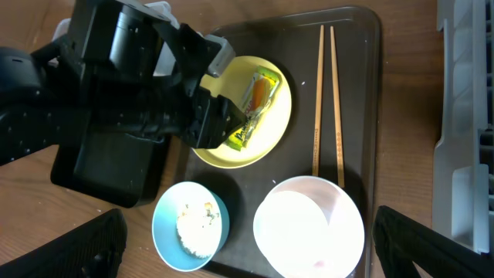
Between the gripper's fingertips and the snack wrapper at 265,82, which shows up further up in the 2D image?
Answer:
the snack wrapper at 265,82
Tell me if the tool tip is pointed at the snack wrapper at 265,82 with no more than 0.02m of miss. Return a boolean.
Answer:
false
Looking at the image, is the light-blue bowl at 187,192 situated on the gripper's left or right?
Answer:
left
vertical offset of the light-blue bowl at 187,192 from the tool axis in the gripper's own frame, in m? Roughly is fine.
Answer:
0.17m down
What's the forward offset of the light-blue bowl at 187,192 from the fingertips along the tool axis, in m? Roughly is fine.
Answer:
approximately 0.24m
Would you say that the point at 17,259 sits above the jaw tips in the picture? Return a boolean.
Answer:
false
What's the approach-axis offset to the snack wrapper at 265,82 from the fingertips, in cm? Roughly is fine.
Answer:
approximately 32cm
